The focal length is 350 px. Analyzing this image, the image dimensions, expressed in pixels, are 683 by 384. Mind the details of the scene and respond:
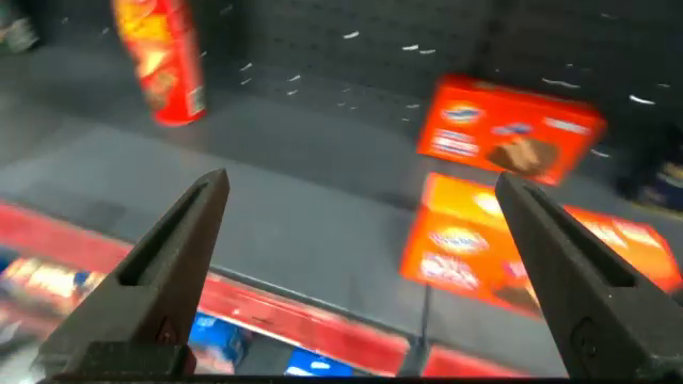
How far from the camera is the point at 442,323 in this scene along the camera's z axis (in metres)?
0.31

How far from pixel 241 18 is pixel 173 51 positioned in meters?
0.14

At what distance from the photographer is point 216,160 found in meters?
0.43

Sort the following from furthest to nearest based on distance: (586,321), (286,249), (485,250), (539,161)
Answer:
(539,161), (286,249), (485,250), (586,321)

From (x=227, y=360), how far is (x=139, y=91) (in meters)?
0.46

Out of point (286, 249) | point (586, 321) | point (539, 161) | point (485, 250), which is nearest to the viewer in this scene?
point (586, 321)

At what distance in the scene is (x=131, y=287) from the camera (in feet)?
0.24

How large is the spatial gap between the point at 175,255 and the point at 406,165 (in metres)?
0.40

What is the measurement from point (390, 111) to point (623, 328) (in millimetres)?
477

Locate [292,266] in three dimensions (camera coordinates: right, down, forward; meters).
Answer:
(-0.046, 0.073, 0.337)

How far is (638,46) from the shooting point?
1.324ft

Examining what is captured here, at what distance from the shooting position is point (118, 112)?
1.589 ft

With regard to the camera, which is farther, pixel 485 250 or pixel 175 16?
pixel 175 16

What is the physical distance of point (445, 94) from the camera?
1.378 feet

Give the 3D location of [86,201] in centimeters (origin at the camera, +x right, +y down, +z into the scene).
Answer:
(-27.1, 1.1, 37.0)

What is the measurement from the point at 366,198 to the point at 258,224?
4.98 inches

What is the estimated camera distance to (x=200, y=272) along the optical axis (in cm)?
9.7

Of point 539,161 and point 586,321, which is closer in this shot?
point 586,321

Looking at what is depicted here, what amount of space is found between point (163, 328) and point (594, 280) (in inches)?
3.78

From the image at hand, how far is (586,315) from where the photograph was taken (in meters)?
0.08

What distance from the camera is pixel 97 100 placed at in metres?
0.50

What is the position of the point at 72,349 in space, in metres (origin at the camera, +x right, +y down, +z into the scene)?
(-0.048, 0.028, 0.061)

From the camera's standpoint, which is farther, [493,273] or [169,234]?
[493,273]
